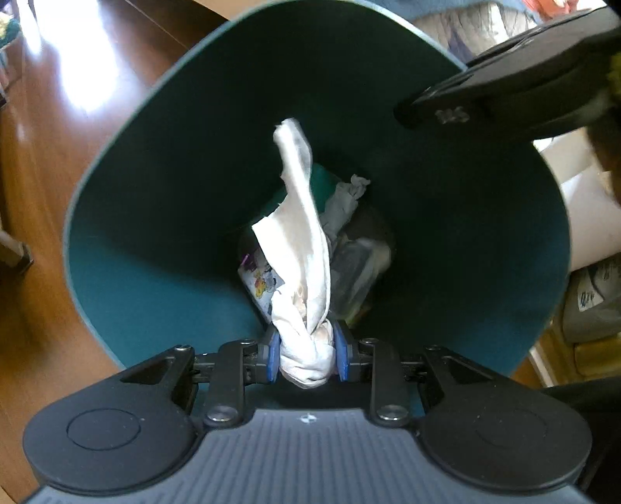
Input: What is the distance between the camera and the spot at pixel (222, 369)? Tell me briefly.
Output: The depth is 81 mm.
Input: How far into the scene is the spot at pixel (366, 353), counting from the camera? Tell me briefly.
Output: The camera is 102 mm from the spot at pixel (366, 353).
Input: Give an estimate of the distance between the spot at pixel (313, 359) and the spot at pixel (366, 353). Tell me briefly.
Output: That's roughly 29 mm.
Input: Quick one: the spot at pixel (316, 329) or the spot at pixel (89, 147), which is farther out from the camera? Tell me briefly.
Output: The spot at pixel (89, 147) is further.
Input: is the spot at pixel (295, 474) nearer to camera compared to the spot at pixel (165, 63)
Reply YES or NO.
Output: YES
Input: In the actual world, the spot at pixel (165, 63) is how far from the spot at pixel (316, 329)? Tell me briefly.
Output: It comes to 664 mm.
